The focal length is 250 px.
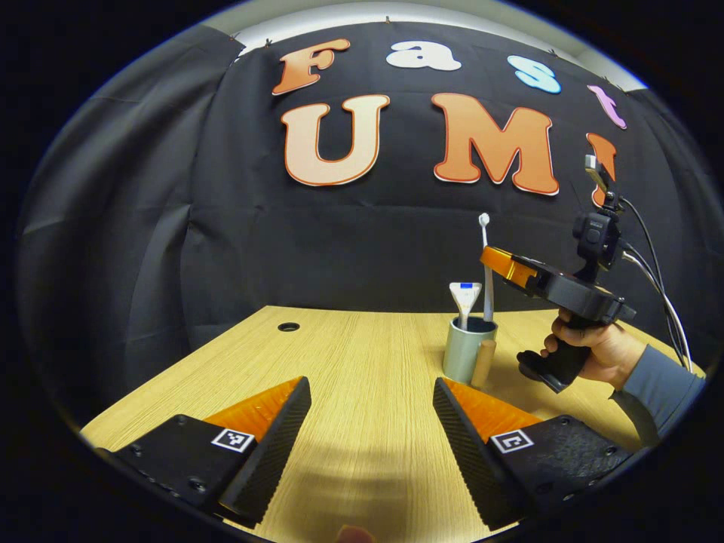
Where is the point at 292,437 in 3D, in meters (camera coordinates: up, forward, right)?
(-0.097, 0.094, -0.037)

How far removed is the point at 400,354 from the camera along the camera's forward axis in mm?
456

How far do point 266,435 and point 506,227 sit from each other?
0.685 metres

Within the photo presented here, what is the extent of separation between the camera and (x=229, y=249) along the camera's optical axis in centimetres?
65.2

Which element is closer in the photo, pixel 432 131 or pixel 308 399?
pixel 308 399

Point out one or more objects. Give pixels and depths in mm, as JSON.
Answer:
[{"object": "wooden tabletop", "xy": [353, 354], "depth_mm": 461}, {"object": "toothpaste tube", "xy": [464, 300], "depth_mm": 358}, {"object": "metal cup", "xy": [464, 353], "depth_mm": 343}]

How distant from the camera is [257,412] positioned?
9.4 cm

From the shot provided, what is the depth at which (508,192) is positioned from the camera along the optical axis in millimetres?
531

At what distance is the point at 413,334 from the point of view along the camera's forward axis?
1.797 ft

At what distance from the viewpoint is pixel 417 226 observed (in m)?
0.609

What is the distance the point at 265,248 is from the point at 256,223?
0.095 metres

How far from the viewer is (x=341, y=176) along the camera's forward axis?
0.605 m

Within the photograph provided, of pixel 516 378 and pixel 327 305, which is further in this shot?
pixel 327 305

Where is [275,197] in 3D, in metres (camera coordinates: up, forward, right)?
(0.255, 0.665, -0.261)

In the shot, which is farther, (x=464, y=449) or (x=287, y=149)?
(x=287, y=149)

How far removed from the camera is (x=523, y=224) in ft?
1.792

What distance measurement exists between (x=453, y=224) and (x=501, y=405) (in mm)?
570

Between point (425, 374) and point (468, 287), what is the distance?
189 mm
